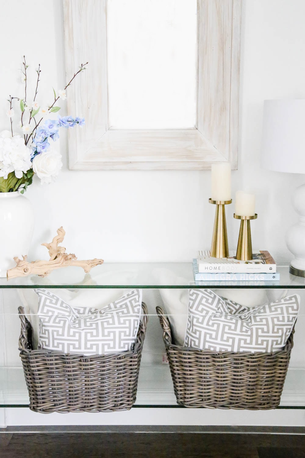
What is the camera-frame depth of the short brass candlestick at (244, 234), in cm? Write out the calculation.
Opposite edges: (245, 216), (245, 260)
Physical span parallel to the image plane ≈ 15.5 cm
Span in pixels = 260 - 216 = 44 px
Focal length ≈ 420 px
Depth = focal length · physical span / span in pixels = 420 · 15.5 / 44 = 148.0 cm
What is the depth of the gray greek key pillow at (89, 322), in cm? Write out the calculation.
Opposite edges: (38, 321), (140, 321)
Physical span parallel to the image plane ≈ 34.2 cm
Span in pixels = 140 - 38 = 102 px
Depth = focal length · physical span / span in pixels = 420 · 34.2 / 102 = 140.8 cm
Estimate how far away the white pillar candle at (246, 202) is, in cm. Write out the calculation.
Opposite edges: (244, 191), (244, 216)
Physical span parallel to the image plane ≈ 8.4 cm
Span in pixels = 216 - 191 = 25 px
Depth = focal length · physical span / span in pixels = 420 · 8.4 / 25 = 141.1 cm
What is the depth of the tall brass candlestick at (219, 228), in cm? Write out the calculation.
Opposite edges: (220, 200), (217, 258)
Physical span parallel to the image plane ≈ 20.3 cm
Span in pixels = √((220 - 217)² + (258 - 200)²) = 58 px
Depth = focal length · physical span / span in pixels = 420 · 20.3 / 58 = 147.0 cm
